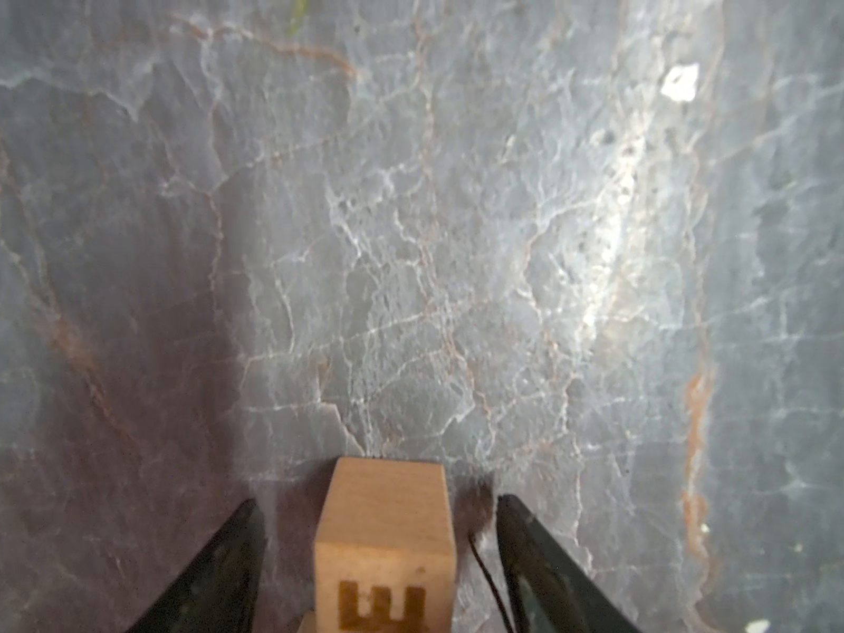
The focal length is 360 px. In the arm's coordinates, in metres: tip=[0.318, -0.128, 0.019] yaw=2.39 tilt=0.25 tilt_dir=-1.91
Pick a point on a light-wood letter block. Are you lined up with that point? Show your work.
Light-wood letter block: pixel (385, 559)
Going straight down, the gripper lands at: (380, 515)
Gap right in the image ≈ 0.003 m
Gap up in the image ≈ 0.010 m (as if seen from straight overhead; perspective puts the point's pixel below the landing spot)
Image right, in the arm's axes = (cos(yaw), sin(yaw)) = (cos(2.39), sin(2.39)) = (-0.731, 0.683)
Image up, in the arm's axes = (-sin(yaw), cos(yaw)) = (-0.683, -0.731)
Move = gap right × image right + gap up × image up = 0.003 × (-0.731, 0.683) + 0.010 × (-0.683, -0.731) = (-0.009, -0.005) m
New position = tip + move = (0.318, -0.128) + (-0.009, -0.005) = (0.309, -0.133) m
Distance to move = √((-0.009)² + (-0.005)²) = 0.010 m
Lined up (within 0.02 m)? 0.010 < 0.02, so yes
